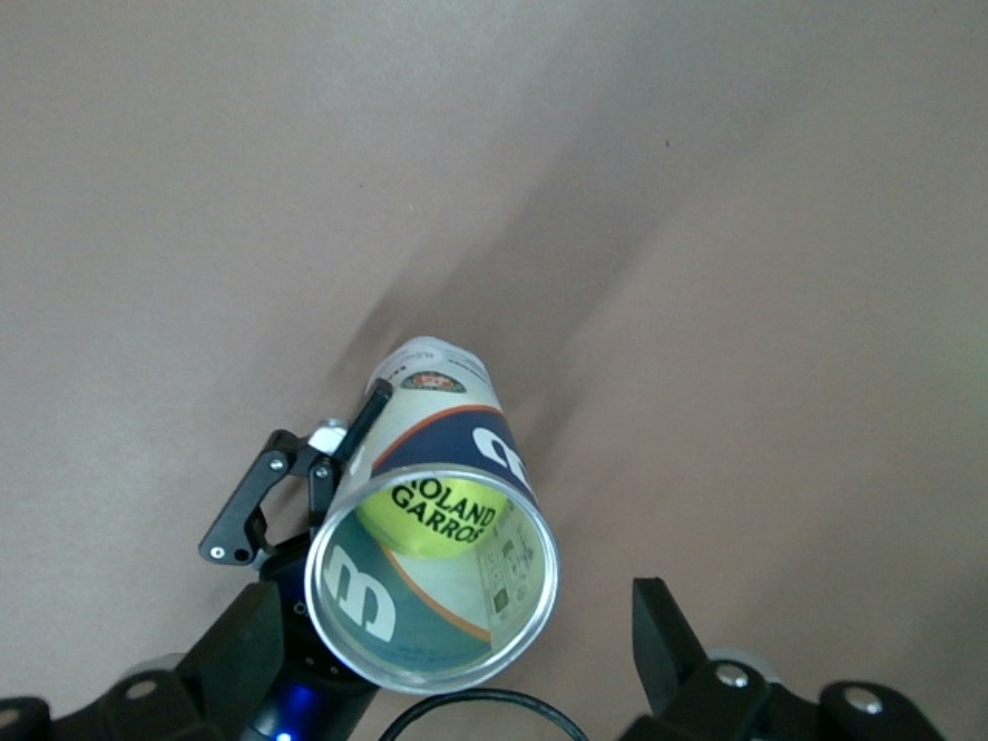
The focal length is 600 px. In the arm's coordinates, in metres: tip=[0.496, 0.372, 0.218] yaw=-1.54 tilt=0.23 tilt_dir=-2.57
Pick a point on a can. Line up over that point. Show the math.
Can: at (429, 593)
Spot straight below the gripper: (445, 478)
Error right in the picture ≈ -0.008 m
Error up in the picture ≈ -0.045 m
Picture right, in the arm's axes = (cos(yaw), sin(yaw)) = (cos(-1.54), sin(-1.54)) = (0.031, -1.000)
Picture up, in the arm's axes = (-sin(yaw), cos(yaw)) = (1.000, 0.031)
Move = error right × picture right + error up × picture up = -0.008 × (0.031, -1.000) + (-0.045) × (1.000, 0.031) = (-0.045, 0.007) m
Target = tip + move = (0.496, 0.372) + (-0.045, 0.007) = (0.451, 0.379) m
Distance to move = √((-0.045)² + 0.007²) = 0.046 m
Already lined up (within 0.02 m)? 0.046 ≥ 0.02, so no
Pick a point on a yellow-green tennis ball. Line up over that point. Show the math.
Yellow-green tennis ball: at (426, 517)
Spot straight below the gripper: (445, 478)
Error right in the picture ≈ -0.008 m
Error up in the picture ≈ -0.019 m
Picture right, in the arm's axes = (cos(yaw), sin(yaw)) = (cos(-1.54), sin(-1.54)) = (0.031, -1.000)
Picture up, in the arm's axes = (-sin(yaw), cos(yaw)) = (1.000, 0.031)
Move = error right × picture right + error up × picture up = -0.008 × (0.031, -1.000) + (-0.019) × (1.000, 0.031) = (-0.019, 0.007) m
Target = tip + move = (0.496, 0.372) + (-0.019, 0.007) = (0.477, 0.379) m
Distance to move = √((-0.019)² + 0.007²) = 0.02025 m
Already lined up (within 0.02 m)? 0.02025 ≥ 0.02, so no
